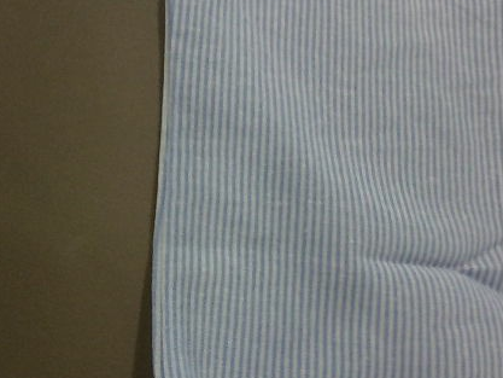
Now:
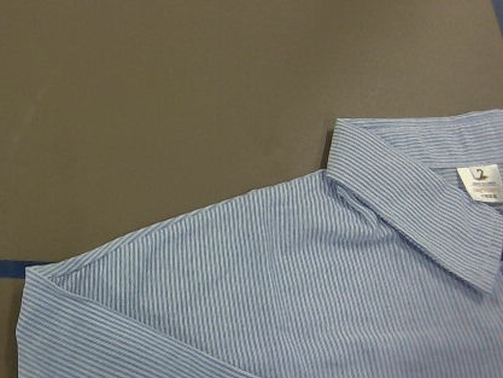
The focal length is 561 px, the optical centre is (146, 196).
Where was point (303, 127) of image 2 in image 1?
out of view
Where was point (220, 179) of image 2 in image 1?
out of view
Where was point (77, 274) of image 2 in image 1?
out of view
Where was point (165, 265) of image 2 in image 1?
out of view
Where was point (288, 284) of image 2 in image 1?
out of view
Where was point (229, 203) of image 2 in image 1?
out of view
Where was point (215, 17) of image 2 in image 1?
out of view
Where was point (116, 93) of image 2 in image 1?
out of view
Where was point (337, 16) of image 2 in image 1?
out of view
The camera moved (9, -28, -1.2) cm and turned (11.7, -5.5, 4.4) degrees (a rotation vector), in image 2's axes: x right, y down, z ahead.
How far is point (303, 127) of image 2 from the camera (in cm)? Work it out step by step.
Match in image 1: out of view, so can't triangulate
Depth by eye ≈ 35.4 cm
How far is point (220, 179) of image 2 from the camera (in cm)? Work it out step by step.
Match in image 1: out of view, so can't triangulate
Depth by eye ≈ 33.6 cm
